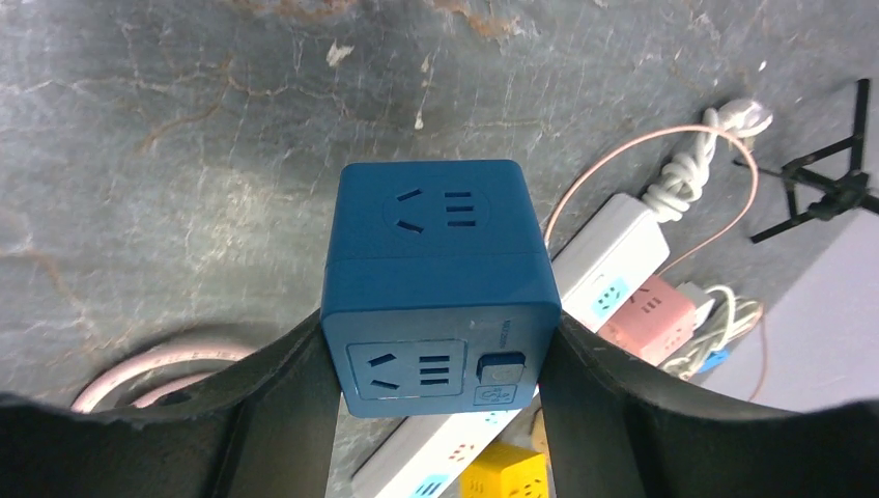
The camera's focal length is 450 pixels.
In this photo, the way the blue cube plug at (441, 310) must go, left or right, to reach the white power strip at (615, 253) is right.
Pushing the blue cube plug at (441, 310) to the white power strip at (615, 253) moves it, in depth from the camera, farther
